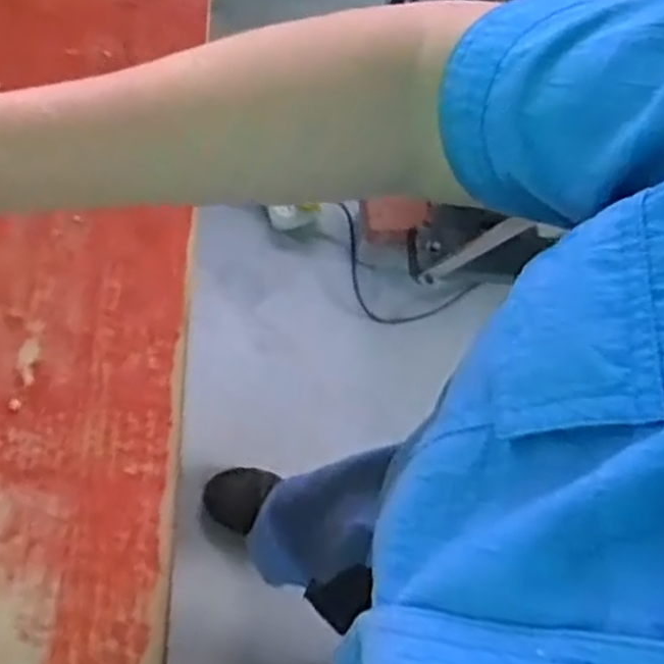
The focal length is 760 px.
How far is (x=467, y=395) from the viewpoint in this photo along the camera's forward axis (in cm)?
29.9

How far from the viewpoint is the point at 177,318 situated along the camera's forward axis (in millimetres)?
456

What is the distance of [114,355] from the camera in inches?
17.48

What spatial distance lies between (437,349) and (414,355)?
43mm

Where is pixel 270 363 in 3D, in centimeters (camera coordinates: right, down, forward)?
(-12.5, 4.8, 147.2)

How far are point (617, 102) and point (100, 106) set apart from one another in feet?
0.64

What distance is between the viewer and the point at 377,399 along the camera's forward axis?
1.51 m

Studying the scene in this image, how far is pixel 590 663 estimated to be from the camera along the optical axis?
0.767ft

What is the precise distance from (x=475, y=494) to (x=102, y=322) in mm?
251

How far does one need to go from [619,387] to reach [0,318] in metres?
0.34

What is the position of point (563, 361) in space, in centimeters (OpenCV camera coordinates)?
(6.9, 0.6, 25.3)

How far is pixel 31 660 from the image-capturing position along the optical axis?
1.313ft

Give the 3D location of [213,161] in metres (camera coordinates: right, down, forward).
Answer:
(-0.052, -0.074, 0.316)

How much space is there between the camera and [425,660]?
0.27 meters

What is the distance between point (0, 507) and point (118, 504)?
6.3 cm

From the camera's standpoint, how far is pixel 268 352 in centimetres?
146.5

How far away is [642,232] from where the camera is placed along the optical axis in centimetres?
24.2
